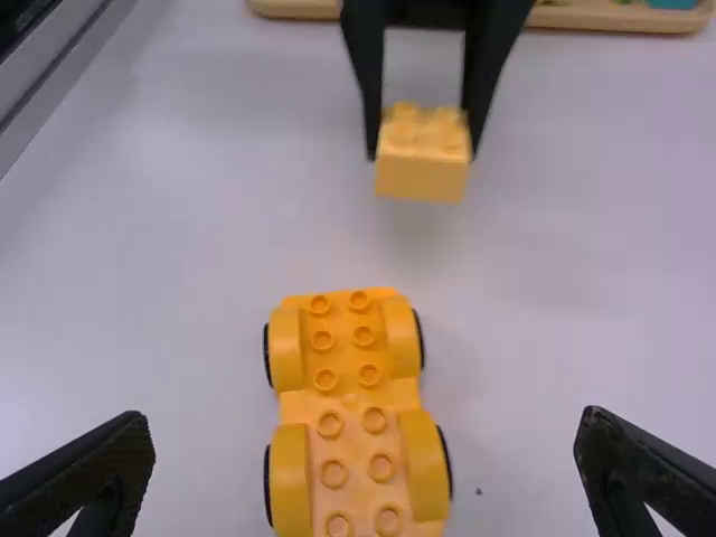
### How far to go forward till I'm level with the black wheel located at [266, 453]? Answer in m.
That'd be 0.037 m.

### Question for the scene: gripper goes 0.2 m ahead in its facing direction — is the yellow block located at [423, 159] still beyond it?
nope

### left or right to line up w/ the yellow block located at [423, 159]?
Right, no doubt.

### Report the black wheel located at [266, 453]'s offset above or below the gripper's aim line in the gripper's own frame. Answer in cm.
Move 4.7 cm down.

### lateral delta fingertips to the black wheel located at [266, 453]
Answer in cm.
3.2 cm left.

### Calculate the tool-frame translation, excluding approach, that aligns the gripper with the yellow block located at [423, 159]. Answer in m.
Go 0.020 m right and 0.043 m up.

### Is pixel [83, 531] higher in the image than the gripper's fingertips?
Nope.

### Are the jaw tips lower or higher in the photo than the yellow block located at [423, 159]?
In the photo, the jaw tips appear lower than the yellow block located at [423, 159].

